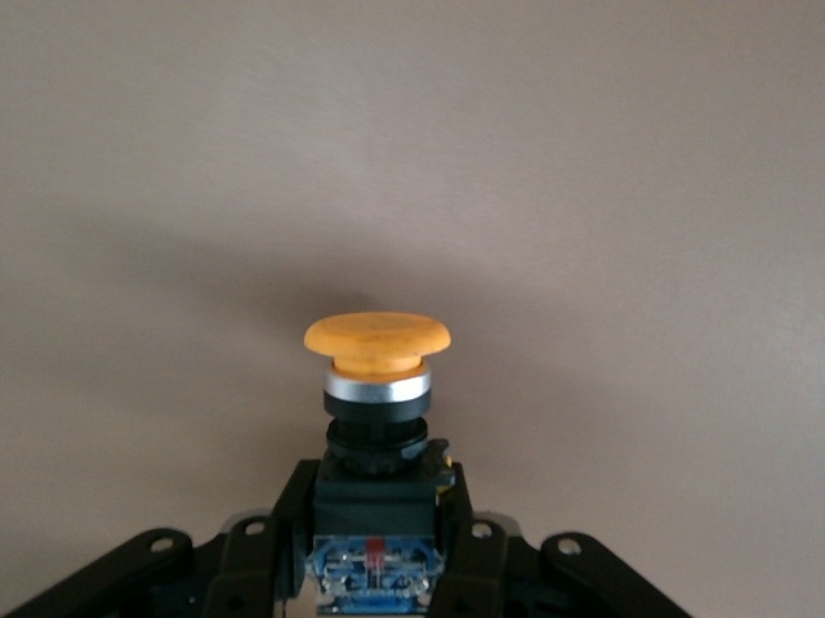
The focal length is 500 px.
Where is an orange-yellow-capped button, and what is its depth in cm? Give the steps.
Location: (377, 344)
Opposite edges: (306, 345), (447, 345)
Size in the image = 447 − 306 = 141 px
Actual size ≈ 4.2 cm
Distance = focal length × actual size ÷ size in the image = 500 × 4.2 ÷ 141 = 14.9 cm
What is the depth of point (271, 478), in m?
0.235
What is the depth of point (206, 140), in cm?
20.7
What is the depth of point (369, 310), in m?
0.225
